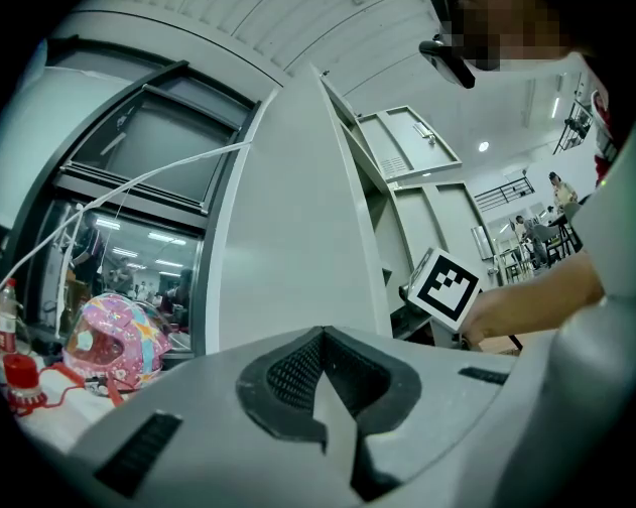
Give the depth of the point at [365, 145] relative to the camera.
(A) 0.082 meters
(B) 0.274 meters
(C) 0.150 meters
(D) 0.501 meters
(D) 0.501 meters
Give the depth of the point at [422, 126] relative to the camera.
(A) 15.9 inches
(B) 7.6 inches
(A) 15.9 inches
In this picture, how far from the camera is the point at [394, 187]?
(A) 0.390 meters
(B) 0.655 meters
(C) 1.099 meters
(A) 0.390 meters
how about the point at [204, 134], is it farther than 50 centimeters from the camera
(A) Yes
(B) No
(A) Yes
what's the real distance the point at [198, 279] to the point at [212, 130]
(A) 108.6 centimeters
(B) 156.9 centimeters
(A) 108.6 centimeters
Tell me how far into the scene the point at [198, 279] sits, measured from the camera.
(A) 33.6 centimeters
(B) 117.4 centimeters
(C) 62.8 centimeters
(C) 62.8 centimeters
